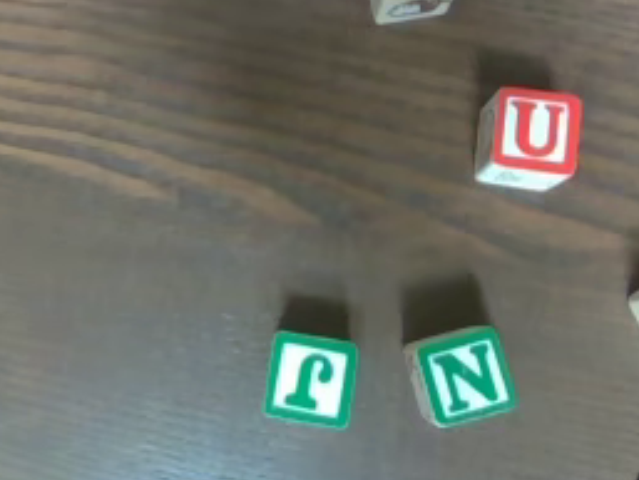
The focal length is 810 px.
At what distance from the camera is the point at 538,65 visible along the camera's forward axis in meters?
0.340

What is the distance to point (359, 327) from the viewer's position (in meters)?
0.324

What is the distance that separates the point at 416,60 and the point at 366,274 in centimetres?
9.1

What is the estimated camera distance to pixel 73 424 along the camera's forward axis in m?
0.314

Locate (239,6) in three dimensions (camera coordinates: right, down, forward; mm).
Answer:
(-34, -99, 338)

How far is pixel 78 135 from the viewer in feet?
1.077

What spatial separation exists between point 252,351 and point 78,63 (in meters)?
0.141

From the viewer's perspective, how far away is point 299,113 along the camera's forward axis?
0.333 meters

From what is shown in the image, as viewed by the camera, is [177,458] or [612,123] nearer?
[177,458]

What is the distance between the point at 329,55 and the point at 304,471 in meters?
0.167

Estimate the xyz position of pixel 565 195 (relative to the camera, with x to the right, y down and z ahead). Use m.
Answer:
(0.097, -0.018, 0.334)

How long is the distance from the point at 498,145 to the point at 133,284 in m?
0.151

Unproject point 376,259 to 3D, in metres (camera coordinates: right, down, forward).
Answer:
(0.022, 0.008, 0.328)

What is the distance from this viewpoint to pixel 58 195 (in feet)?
1.066

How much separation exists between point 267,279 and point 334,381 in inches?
2.16

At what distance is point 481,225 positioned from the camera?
1.086 ft

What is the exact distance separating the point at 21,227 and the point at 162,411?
9.5cm

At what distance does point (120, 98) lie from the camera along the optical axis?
0.331 meters

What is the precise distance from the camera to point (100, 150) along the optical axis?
32.8 cm
